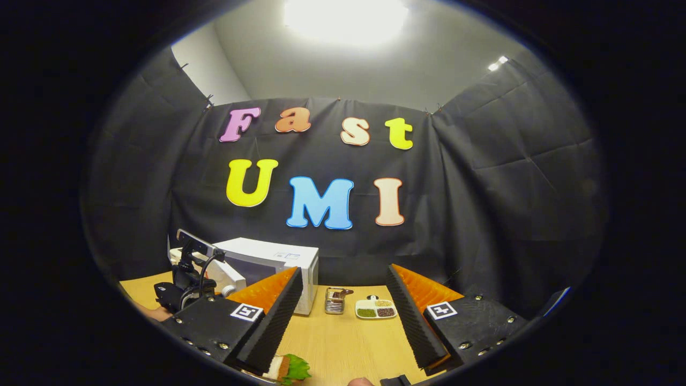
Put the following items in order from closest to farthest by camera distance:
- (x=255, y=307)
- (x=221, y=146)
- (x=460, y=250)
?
1. (x=255, y=307)
2. (x=460, y=250)
3. (x=221, y=146)

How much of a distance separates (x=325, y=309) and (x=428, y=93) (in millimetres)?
2911

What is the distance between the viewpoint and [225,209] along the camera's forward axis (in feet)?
2.670

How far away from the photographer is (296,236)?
84.4 centimetres

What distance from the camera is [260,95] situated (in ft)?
6.932

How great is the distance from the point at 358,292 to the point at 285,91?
2.960 metres

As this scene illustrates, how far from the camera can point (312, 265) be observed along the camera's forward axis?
21.84 inches

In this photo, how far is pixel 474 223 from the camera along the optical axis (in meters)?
0.687

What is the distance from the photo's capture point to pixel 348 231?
87.7 cm

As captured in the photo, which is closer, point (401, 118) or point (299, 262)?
point (299, 262)

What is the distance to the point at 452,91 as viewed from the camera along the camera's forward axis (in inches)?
66.91

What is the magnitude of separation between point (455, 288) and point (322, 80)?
9.560 ft

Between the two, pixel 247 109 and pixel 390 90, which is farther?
pixel 390 90

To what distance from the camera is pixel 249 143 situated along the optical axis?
2.992ft

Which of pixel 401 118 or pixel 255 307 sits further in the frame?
pixel 401 118

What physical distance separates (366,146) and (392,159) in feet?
0.586

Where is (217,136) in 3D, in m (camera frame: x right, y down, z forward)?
(-0.895, -0.476, 0.890)

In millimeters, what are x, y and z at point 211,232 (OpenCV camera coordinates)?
(-786, 238, 773)

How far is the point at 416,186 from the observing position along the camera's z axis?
3.098 feet

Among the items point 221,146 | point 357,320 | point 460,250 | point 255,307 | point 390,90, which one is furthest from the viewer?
point 390,90

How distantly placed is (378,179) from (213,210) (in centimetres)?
100.1

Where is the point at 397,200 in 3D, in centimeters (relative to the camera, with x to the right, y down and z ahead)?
(29.6, 2.5, 92.8)

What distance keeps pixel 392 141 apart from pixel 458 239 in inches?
30.30
